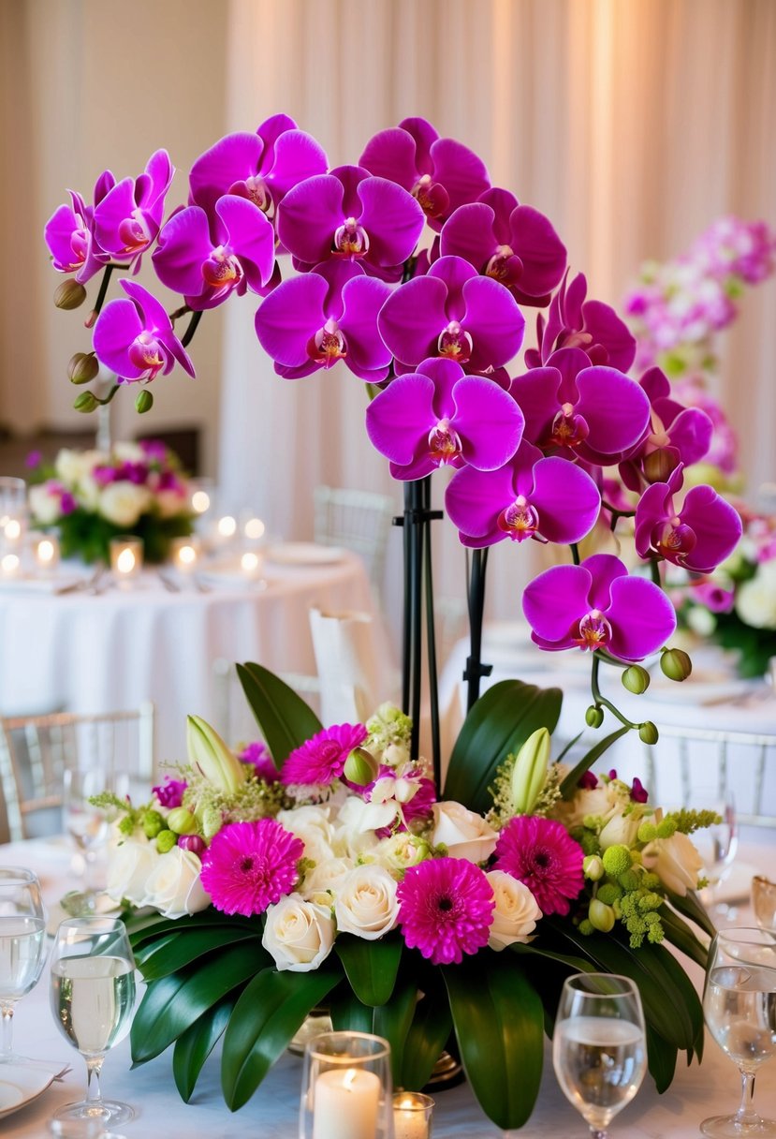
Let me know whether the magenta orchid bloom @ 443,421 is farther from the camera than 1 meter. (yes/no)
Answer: Yes.
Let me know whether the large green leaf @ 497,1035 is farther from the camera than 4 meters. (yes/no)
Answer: No.
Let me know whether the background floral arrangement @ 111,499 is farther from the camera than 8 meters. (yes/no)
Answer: No.
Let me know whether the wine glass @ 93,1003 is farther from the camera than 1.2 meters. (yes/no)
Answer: Yes.
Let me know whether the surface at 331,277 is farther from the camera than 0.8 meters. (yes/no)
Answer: Yes.
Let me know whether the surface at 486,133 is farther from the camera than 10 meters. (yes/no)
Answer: No.
